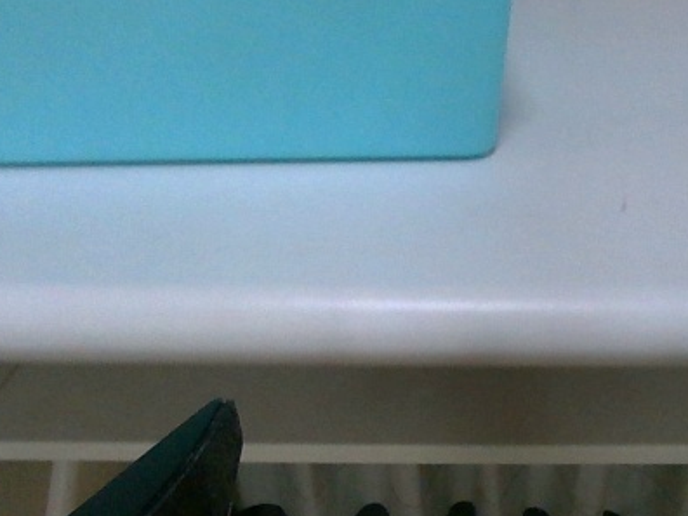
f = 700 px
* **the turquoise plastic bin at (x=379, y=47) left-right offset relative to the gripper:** left 3.6 centimetres
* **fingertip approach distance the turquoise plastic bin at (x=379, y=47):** 21.5 centimetres
